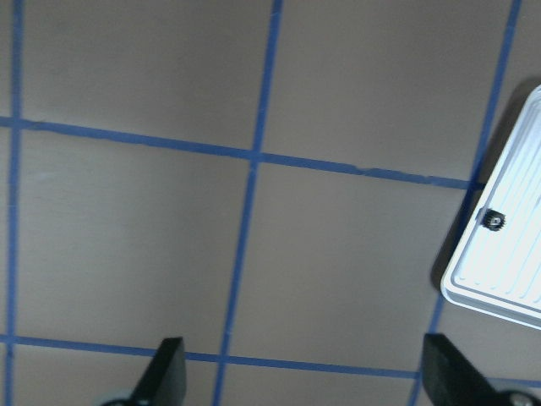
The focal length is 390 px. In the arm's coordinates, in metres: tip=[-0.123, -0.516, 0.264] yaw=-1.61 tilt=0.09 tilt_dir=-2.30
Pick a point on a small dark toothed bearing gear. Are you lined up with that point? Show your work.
Small dark toothed bearing gear: at (493, 220)
Where the gripper would land: (267, 215)
Offset right in the picture ≈ 0.250 m
Offset up in the picture ≈ -0.011 m
Picture right, in the arm's axes = (cos(yaw), sin(yaw)) = (cos(-1.61), sin(-1.61)) = (-0.039, -0.999)
Picture up, in the arm's axes = (-sin(yaw), cos(yaw)) = (0.999, -0.039)
Move = offset right × picture right + offset up × picture up = 0.250 × (-0.039, -0.999) + (-0.011) × (0.999, -0.039) = (-0.021, -0.249) m
Goal = tip + move = (-0.123, -0.516) + (-0.021, -0.249) = (-0.144, -0.765) m
Distance to move = √((-0.021)² + (-0.249)²) = 0.250 m
Lined up (within 0.02 m)? 0.250 ≥ 0.02, so no
